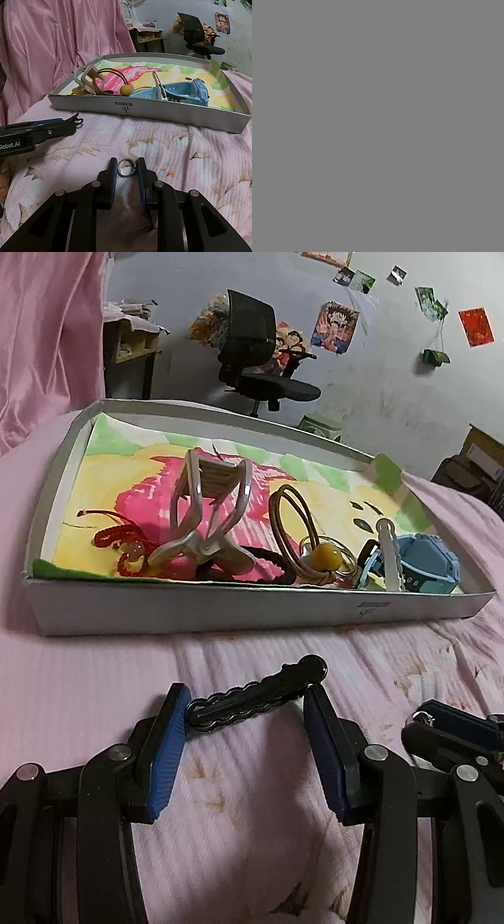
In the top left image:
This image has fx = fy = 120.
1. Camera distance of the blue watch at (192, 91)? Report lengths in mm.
144 mm.
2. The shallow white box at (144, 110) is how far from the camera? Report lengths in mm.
It's about 145 mm away.
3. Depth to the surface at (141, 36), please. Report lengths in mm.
About 912 mm.
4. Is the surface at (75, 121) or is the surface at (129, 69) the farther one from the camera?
Looks like the surface at (129, 69).
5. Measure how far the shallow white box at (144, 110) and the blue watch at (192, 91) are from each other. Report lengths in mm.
That's roughly 77 mm.
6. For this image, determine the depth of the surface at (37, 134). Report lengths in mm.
Depth: 94 mm.
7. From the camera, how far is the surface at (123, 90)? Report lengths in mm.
Estimated at 172 mm.
